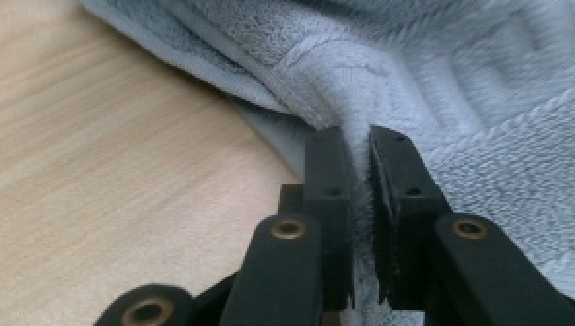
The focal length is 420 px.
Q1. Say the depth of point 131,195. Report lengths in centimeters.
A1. 12.4 centimeters

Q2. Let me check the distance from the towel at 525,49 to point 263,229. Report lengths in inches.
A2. 5.5 inches

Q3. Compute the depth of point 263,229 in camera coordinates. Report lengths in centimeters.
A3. 7.1 centimeters

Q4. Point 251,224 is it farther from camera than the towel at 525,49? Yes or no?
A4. no

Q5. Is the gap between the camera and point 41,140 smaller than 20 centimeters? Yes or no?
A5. yes

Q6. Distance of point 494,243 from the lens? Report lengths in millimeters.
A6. 64 millimeters

